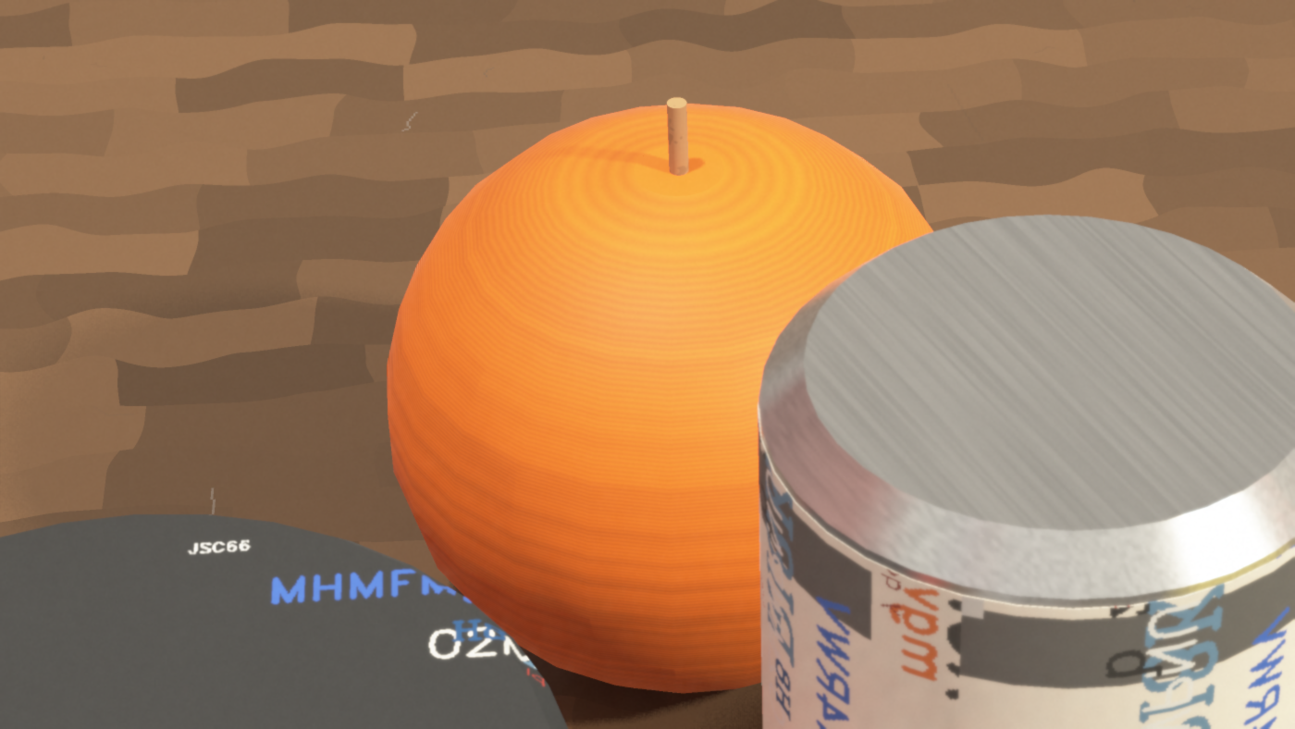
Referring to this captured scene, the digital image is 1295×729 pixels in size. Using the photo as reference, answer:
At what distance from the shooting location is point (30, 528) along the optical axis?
489mm

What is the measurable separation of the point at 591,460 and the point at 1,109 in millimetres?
203

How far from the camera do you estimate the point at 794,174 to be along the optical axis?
1.405 feet

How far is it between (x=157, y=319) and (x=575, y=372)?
13.4 centimetres

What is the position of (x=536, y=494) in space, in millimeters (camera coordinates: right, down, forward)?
(-14, 16, 416)

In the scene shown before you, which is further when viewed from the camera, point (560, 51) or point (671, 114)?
point (560, 51)

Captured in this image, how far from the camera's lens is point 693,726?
452 mm

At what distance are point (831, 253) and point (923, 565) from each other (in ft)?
0.470

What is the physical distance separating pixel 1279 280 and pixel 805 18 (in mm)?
108

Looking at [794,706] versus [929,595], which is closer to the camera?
[929,595]

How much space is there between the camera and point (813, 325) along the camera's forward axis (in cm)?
30.1

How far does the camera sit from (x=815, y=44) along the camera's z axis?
0.585 meters

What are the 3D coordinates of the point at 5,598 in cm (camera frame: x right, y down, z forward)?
(-6.0, 2.2, 31.3)

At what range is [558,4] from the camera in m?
0.598

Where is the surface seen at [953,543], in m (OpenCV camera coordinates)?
(0.025, 0.015, 0.280)

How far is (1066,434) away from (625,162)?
0.150 meters

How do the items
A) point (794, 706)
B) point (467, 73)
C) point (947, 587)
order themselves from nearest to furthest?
point (947, 587) < point (794, 706) < point (467, 73)

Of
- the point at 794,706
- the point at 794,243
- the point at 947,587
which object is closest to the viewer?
the point at 947,587

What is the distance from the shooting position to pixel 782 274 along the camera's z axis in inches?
16.37

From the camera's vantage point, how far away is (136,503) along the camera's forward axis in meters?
0.493

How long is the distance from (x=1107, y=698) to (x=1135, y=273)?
4.3 centimetres

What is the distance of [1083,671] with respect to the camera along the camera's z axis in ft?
0.924
